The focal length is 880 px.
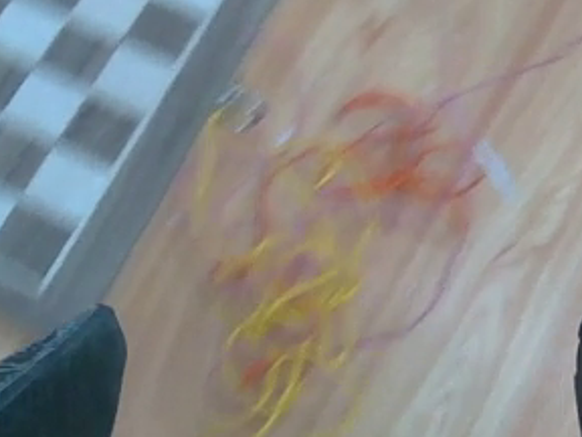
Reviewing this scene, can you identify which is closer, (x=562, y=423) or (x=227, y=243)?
(x=562, y=423)

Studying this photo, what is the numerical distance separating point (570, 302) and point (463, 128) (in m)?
0.10

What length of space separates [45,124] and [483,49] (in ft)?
0.74

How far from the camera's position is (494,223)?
1.405 feet

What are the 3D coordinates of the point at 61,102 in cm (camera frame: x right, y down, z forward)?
(-10.8, -5.5, 42.5)

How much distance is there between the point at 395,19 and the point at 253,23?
0.08 meters

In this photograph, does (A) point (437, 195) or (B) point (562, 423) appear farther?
(A) point (437, 195)

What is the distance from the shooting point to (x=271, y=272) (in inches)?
16.57

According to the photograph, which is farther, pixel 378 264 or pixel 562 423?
pixel 378 264

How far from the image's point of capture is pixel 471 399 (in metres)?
0.40

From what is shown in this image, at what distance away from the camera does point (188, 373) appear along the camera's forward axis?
0.41 meters

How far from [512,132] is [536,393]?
0.439ft

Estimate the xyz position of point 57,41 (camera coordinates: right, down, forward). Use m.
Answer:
(-0.113, -0.086, 0.437)

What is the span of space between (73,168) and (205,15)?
3.99 inches

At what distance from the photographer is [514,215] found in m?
0.43

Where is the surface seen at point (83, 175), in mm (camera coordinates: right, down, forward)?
(-95, -20, 413)

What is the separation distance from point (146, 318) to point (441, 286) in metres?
0.14

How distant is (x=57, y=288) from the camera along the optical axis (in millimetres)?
394

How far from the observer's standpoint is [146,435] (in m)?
0.40

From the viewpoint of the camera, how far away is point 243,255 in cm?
42.4

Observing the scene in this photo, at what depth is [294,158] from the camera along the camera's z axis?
0.44m
